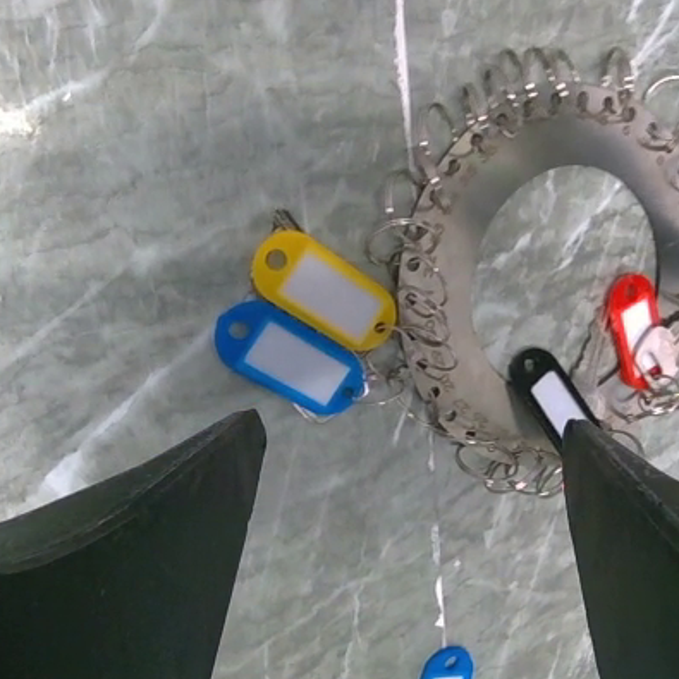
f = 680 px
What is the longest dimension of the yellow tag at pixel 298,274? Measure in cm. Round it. Based on the photo, the length of the yellow tag at pixel 298,274 is estimated at 5cm.
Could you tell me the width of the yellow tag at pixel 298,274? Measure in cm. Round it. A gripper closing on the yellow tag at pixel 298,274 needs an opening of about 2cm.
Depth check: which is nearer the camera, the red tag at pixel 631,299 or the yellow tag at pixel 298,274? Between the red tag at pixel 631,299 and the yellow tag at pixel 298,274, the one that comes first in depth is the yellow tag.
